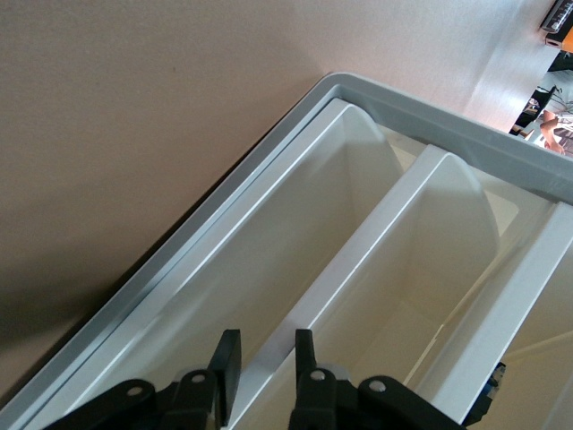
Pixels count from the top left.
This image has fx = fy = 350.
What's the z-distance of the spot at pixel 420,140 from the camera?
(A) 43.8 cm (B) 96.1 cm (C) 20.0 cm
(C) 20.0 cm

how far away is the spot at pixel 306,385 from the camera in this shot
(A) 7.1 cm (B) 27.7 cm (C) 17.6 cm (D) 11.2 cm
(D) 11.2 cm

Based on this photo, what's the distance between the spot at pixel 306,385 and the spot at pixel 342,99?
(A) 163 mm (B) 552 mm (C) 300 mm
(A) 163 mm

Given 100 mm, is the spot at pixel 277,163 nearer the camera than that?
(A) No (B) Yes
(A) No

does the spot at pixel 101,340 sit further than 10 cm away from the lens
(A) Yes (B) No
(A) Yes

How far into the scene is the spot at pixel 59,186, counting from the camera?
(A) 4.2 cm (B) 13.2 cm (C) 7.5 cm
(B) 13.2 cm

